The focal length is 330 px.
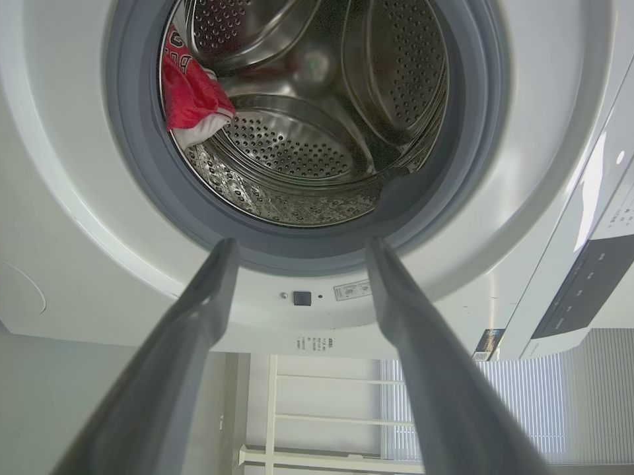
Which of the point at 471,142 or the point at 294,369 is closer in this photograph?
the point at 471,142

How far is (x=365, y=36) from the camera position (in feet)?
1.833

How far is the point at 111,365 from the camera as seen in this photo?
2.474 feet

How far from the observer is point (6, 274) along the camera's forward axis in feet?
1.273

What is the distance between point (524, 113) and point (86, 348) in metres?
0.833

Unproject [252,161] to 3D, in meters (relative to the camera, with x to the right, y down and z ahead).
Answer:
(-0.140, -0.164, 0.693)

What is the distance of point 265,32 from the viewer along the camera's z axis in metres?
0.566

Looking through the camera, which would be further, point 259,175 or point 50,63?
point 259,175

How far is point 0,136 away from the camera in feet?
0.923

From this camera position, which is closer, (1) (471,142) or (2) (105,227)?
(1) (471,142)

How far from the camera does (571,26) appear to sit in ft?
0.764

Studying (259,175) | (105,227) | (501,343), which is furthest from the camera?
(259,175)

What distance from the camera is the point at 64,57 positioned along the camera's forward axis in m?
0.259

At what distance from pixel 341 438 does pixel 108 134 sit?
2.945 m

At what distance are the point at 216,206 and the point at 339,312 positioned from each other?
203mm

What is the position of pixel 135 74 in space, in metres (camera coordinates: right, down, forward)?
(-0.158, -0.141, 0.270)

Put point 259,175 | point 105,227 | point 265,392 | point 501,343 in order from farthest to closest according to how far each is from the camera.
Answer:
point 265,392, point 259,175, point 501,343, point 105,227

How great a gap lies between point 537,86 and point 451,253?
0.567 ft

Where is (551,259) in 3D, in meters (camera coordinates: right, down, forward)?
(0.242, 0.023, 0.339)

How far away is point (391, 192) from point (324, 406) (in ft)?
8.623

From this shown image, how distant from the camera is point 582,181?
0.947ft

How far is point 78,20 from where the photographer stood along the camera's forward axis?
0.243 meters

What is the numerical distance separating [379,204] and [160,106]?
0.276 metres
